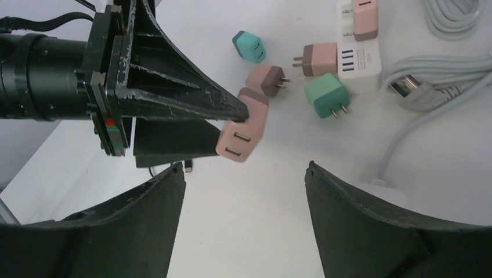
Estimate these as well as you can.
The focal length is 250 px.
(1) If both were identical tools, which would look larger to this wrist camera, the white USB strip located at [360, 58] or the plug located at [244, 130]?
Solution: The plug.
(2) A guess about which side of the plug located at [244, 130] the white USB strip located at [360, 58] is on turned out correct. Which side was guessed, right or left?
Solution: Right.
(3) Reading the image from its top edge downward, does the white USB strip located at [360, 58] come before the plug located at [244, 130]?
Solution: Yes.
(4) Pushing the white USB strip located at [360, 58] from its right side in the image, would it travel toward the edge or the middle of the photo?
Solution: The middle.
